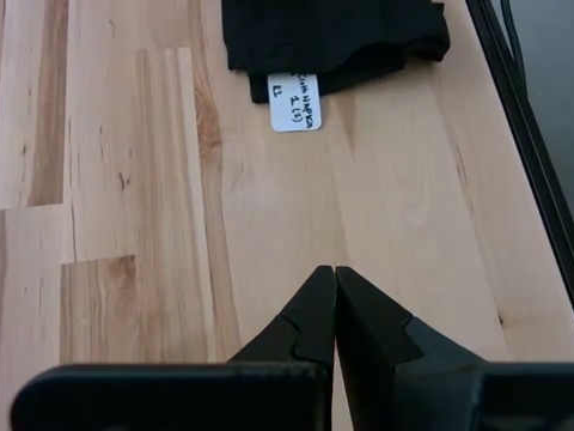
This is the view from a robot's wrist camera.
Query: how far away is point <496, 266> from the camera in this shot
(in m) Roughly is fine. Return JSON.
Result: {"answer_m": 0.25}
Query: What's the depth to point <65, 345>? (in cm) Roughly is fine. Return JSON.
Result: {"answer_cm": 22}
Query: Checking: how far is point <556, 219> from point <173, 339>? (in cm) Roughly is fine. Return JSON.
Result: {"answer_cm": 26}
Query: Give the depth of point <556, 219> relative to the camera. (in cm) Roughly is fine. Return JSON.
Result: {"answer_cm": 26}
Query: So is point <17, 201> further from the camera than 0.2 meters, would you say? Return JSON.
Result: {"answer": true}
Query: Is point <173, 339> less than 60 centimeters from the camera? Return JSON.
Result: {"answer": true}
